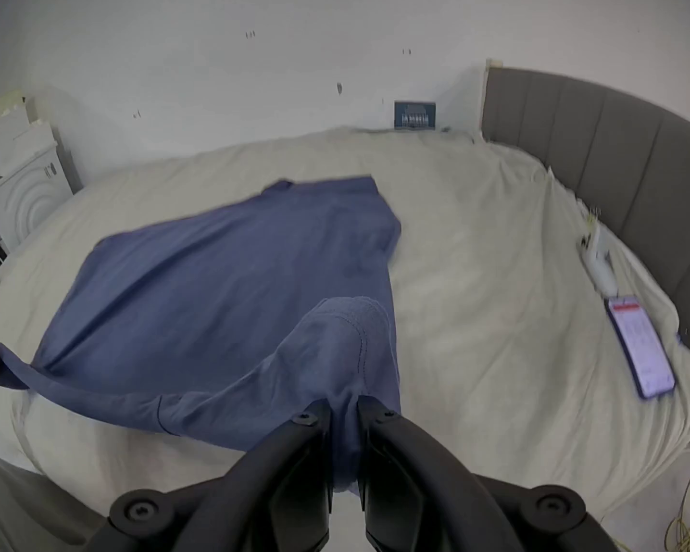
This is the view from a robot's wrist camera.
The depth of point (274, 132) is 41.4in.
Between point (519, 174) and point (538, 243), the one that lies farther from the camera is point (519, 174).
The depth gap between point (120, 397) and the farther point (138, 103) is 26.2in.
